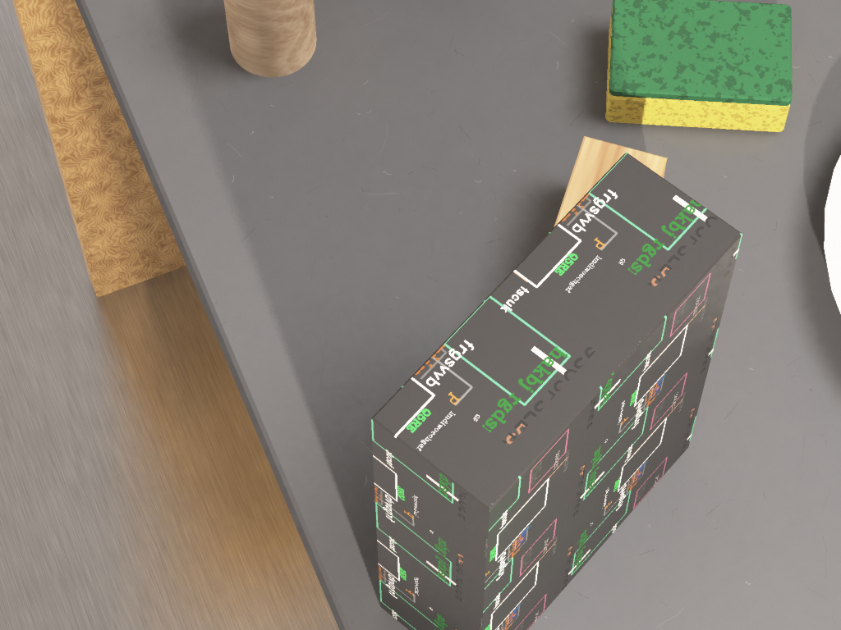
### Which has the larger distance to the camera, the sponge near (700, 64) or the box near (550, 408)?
The sponge.

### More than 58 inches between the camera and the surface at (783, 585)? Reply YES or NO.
NO.

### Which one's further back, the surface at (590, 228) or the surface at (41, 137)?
The surface at (41, 137).

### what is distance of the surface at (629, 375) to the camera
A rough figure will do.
Approx. 34 inches.

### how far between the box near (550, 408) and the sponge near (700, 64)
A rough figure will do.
Approx. 13 inches.

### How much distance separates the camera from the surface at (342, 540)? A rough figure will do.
Approx. 41 inches.

